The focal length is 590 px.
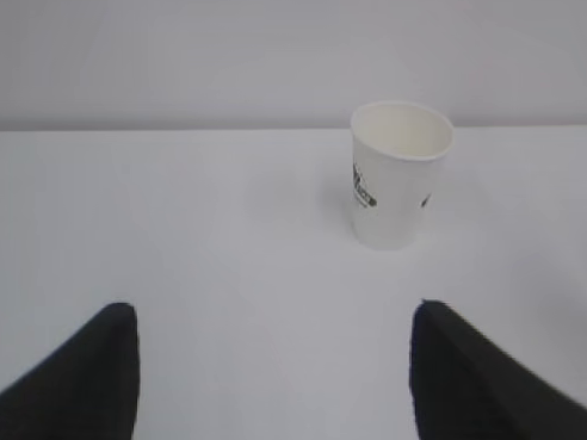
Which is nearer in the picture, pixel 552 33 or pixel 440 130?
pixel 440 130

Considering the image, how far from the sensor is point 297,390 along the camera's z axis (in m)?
0.440

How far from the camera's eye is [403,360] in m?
0.465

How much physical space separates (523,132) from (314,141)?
24.6cm

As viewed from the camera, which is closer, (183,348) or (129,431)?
(129,431)

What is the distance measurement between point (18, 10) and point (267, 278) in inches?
15.47

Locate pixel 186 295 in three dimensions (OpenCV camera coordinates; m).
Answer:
(-0.092, 0.064, 0.502)

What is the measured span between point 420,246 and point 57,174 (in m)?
0.383

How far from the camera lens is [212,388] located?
438 mm

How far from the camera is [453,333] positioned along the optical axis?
10.4 centimetres

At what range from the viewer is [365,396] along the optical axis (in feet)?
1.441

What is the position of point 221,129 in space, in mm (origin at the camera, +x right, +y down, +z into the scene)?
(-90, -113, 723)

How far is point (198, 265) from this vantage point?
52.9 centimetres

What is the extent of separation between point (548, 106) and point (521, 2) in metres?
0.148

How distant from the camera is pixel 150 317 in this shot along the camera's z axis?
482mm

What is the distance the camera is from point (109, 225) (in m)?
0.561

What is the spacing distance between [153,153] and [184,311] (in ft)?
0.766

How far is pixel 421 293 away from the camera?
51.6 centimetres

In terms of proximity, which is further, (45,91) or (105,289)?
(45,91)

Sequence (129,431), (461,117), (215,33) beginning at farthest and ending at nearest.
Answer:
(461,117), (215,33), (129,431)

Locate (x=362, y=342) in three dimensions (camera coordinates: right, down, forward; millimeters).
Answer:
(54, 97, 475)

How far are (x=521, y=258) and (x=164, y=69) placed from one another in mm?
427

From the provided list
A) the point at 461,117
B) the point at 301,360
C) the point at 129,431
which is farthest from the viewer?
the point at 461,117
